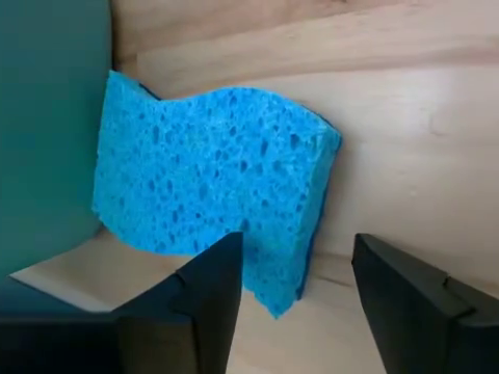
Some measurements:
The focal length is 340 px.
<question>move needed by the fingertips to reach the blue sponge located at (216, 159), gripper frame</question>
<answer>left: 1.1 inches / up: 1.0 inches / forward: 0.6 inches</answer>
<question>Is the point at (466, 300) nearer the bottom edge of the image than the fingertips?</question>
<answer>yes</answer>
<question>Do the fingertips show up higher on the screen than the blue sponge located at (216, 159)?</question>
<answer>no</answer>
